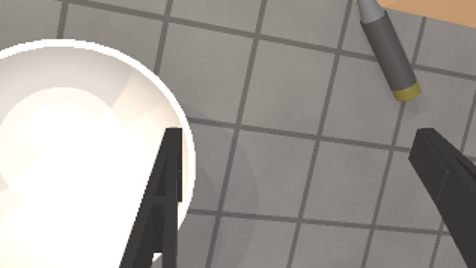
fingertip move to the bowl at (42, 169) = left by 0.106 m / down by 0.093 m / forward by 0.090 m
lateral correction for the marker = right
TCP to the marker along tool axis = 0.148 m
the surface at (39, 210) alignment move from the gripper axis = left by 0.107 m / down by 0.112 m
